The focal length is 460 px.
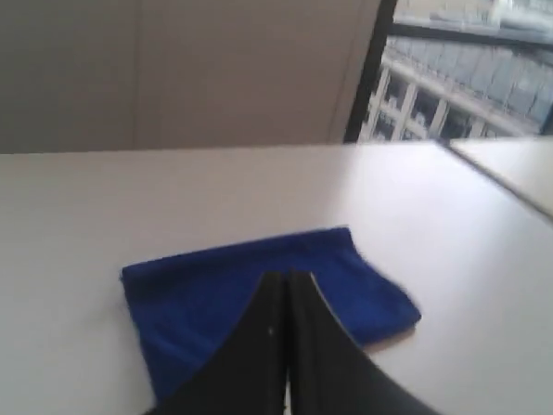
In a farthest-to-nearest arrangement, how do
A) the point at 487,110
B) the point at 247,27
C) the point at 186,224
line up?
1. the point at 487,110
2. the point at 247,27
3. the point at 186,224

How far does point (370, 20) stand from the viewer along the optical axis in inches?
48.55

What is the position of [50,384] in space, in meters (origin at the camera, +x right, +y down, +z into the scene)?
(-0.183, 0.143, 0.384)

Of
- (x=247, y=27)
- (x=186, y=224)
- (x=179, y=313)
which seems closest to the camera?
(x=179, y=313)

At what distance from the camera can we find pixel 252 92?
1.181 meters

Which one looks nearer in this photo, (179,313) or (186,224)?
(179,313)

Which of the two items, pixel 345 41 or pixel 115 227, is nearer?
pixel 115 227

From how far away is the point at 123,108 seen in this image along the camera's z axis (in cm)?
105.1

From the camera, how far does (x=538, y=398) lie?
0.460 meters

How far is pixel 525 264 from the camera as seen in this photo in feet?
2.266

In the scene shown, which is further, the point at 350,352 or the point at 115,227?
the point at 115,227

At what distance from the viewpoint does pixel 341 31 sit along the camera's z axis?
1208 mm

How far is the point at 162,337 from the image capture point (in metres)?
0.432

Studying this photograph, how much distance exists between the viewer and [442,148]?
110.4 centimetres

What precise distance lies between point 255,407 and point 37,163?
72.3 cm

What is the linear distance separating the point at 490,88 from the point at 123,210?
9.443 feet

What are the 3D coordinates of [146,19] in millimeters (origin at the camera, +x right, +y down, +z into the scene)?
(-281, -405, 975)

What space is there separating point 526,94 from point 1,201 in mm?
2932

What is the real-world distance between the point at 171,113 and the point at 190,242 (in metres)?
0.613

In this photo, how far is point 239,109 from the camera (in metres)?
1.190

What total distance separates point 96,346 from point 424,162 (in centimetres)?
78.3

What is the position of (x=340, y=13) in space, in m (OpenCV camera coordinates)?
(0.170, -0.510, 1.181)

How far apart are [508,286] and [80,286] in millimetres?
538
